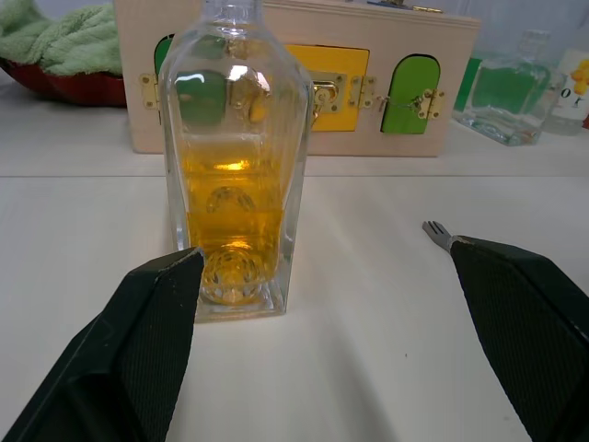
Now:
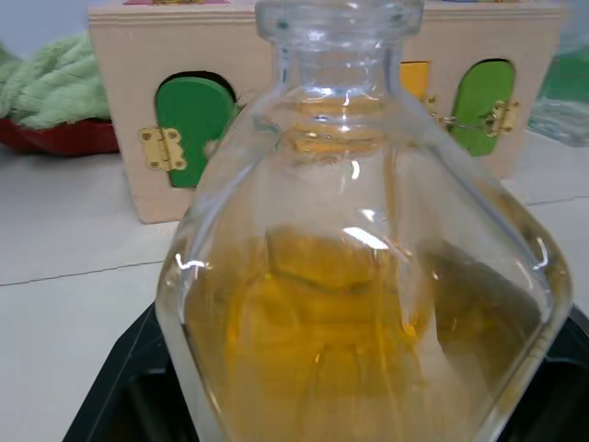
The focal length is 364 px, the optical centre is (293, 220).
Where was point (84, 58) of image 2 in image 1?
[104, 24]
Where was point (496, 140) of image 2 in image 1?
[426, 122]
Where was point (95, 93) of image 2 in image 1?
[109, 52]
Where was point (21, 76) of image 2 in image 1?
[52, 32]
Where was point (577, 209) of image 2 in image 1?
[483, 182]
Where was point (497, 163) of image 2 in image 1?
[428, 142]
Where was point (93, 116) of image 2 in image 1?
[106, 70]
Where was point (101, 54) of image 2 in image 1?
[119, 14]
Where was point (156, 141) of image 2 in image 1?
[153, 85]
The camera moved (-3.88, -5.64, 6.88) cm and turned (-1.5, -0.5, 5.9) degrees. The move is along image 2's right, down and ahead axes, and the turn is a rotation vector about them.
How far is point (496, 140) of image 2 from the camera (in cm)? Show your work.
Match in image 1: (426, 122)
Lens distortion: small
Without the rotation = (426, 122) rotated by (1.5, 0.5, -5.9) degrees = (419, 98)
Shift in x = 419 - 496 = -77 px
Pixels from centre = 419 - 293 = 126 px
Depth = (focal length · move right - pixels from centre · move ahead) / shift = (364 · (-3.88) - 126 · 6.88) / (-77) = (-1412.32 - 866.88) / (-77) = -2279.2 / (-77) = 29.6 cm
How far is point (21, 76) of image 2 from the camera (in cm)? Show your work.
Match in image 1: (52, 32)
Lens distortion: small
Without the rotation = (52, 32) rotated by (1.5, 0.5, -5.9) degrees = (35, 47)
Shift in y = 47 - 76 = -29 px
Pixels from centre = 47 - 220 = -173 px
Depth = (focal length · move down - pixels from centre · move ahead) / shift = (364 · (-5.64) - (-173) · 6.88) / (-29) = (-2052.96 - (-1190.24)) / (-29) = -862.72 / (-29) = 29.7 cm
